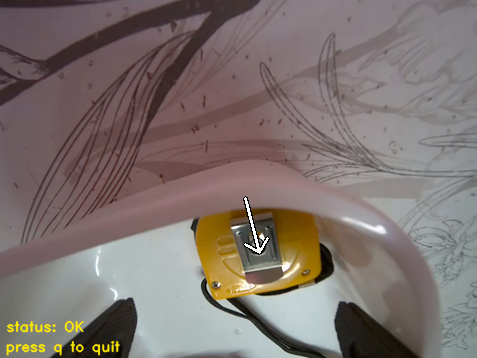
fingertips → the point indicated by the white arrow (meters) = 0.026
